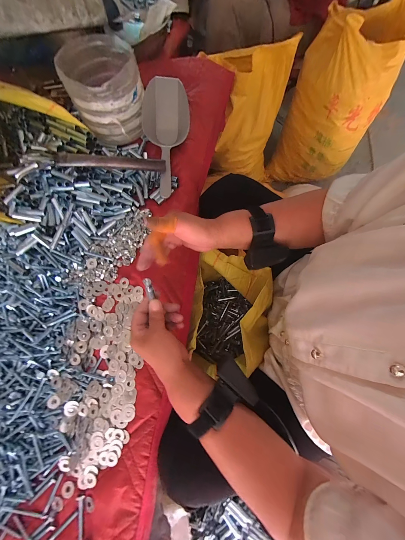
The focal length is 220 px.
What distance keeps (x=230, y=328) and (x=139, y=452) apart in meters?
0.32

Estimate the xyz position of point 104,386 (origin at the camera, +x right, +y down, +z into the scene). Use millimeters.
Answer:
(-180, 216, 404)

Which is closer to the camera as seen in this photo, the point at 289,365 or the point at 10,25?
the point at 289,365

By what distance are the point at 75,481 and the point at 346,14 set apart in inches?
47.32

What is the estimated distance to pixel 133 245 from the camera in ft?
1.56

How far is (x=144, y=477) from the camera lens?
1.159 feet

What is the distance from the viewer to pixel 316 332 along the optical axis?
0.25 metres

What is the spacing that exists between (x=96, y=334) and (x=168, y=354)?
211 mm

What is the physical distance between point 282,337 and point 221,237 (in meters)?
0.22

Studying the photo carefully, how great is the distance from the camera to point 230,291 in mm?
597

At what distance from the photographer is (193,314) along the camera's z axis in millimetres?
479

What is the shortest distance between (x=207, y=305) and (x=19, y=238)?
45.7cm

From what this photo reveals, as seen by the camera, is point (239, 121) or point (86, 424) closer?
point (86, 424)

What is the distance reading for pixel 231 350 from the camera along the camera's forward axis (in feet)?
1.93

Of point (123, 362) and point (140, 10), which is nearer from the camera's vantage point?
point (123, 362)

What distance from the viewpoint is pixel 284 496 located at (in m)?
0.26

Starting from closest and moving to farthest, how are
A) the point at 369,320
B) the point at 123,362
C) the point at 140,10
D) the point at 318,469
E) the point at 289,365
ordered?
the point at 369,320 → the point at 318,469 → the point at 289,365 → the point at 123,362 → the point at 140,10

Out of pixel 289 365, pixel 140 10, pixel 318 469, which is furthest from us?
pixel 140 10

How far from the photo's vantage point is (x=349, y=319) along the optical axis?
22.5cm

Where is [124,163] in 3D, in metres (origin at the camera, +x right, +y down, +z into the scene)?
(-0.164, -0.224, 0.460)

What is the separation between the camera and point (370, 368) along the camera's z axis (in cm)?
19.8

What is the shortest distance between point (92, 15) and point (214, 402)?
2.644 feet

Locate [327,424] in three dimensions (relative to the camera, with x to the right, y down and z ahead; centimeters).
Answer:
(14.4, 17.9, 25.3)
